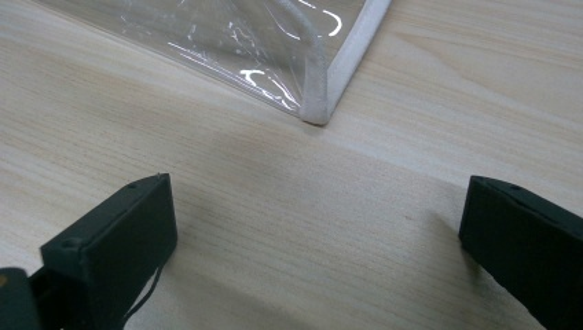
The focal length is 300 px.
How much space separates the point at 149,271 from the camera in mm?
71

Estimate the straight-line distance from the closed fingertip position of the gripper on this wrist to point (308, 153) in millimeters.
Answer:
11

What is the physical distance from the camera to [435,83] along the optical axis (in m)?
0.128

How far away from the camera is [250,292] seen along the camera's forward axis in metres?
0.090

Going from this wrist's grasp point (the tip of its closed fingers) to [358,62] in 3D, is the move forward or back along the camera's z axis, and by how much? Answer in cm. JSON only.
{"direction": "forward", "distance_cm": 2.0}

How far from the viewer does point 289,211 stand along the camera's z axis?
0.101 metres

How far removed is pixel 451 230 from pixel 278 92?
0.270ft

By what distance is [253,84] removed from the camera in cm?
12.7

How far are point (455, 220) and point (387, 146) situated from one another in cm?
3.5

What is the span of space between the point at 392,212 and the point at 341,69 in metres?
0.066

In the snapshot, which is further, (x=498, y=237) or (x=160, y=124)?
(x=160, y=124)

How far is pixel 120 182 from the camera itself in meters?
0.106

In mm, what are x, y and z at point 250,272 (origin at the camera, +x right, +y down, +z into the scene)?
(-12, 34, 92)

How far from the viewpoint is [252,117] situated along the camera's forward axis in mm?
119

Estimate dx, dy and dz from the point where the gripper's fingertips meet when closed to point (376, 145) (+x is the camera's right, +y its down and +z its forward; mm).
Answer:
(23, -14, 1)

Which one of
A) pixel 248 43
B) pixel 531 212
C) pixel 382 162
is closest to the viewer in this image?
pixel 531 212

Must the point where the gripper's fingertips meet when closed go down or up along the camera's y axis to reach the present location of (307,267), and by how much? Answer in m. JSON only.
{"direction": "down", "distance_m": 0.026}

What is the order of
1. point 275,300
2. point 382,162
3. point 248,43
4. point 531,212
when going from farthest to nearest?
1. point 248,43
2. point 382,162
3. point 275,300
4. point 531,212

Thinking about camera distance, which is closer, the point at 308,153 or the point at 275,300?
the point at 275,300

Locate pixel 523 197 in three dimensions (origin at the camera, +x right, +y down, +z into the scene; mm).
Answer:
(54, 8, 69)

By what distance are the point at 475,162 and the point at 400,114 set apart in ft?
0.107

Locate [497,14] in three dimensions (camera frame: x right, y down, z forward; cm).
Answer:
(10.3, -7.5, 14.9)

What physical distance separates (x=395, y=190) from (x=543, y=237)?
47mm

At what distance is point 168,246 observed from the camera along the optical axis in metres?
0.082

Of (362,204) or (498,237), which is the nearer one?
(498,237)

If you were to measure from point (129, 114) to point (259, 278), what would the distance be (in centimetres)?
8.2

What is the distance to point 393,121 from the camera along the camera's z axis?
119 millimetres
